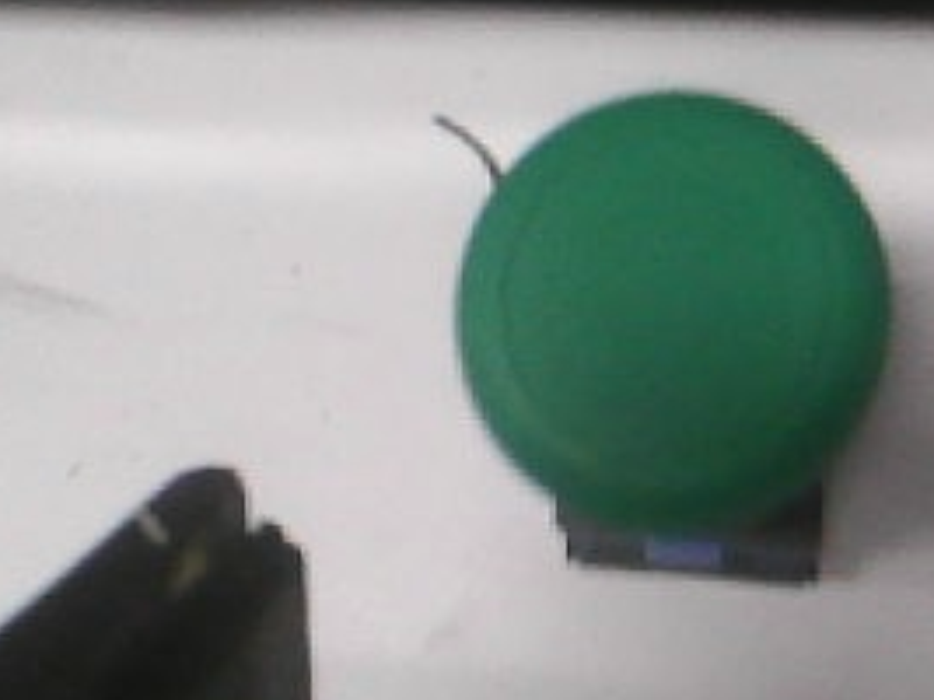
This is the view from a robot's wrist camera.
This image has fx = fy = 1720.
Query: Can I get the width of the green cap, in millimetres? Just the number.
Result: 37
